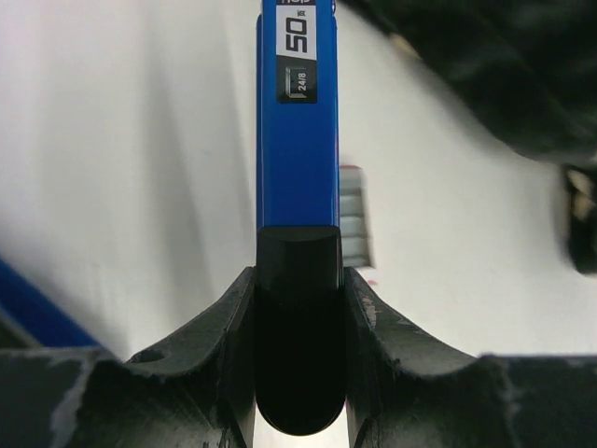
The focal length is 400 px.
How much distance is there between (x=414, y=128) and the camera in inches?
10.90

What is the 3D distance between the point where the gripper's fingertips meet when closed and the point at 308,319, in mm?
33

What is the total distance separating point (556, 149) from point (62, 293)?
11.55 inches

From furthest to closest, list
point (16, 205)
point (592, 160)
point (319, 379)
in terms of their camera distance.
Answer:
point (592, 160) → point (16, 205) → point (319, 379)

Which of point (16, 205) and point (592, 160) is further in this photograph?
point (592, 160)

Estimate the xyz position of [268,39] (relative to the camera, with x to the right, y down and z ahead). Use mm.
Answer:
(-9, -54, 119)

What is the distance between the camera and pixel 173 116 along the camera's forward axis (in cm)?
22.1

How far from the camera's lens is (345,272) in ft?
0.45

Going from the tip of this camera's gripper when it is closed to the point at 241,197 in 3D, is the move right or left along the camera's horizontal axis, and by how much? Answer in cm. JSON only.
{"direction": "left", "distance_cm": 3.4}

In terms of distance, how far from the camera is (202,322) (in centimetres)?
9.4

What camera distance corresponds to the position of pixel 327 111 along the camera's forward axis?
0.12 m

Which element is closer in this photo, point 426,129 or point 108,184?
point 108,184

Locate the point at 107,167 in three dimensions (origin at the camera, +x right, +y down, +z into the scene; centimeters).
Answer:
(-9.7, -2.9, 20.7)

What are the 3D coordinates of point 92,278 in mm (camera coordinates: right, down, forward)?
(-101, 27, 200)

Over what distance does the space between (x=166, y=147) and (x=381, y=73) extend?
0.15m

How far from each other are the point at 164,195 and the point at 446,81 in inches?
7.32

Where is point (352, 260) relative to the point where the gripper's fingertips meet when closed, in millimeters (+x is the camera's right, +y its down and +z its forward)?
(31, 3, 93)

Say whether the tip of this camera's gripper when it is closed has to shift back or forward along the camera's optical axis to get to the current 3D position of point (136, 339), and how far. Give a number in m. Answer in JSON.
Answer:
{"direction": "forward", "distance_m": 0.054}

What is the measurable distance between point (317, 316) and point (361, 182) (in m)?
0.15

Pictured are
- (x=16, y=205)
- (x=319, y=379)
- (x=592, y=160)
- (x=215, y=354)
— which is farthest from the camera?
(x=592, y=160)

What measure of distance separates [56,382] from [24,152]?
20.2 cm

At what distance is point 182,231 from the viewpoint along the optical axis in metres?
0.22

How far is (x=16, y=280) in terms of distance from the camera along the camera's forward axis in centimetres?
18.5

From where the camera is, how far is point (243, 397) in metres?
0.10

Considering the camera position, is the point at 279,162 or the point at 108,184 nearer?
the point at 279,162

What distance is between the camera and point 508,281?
0.29 m

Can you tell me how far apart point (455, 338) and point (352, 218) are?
112mm
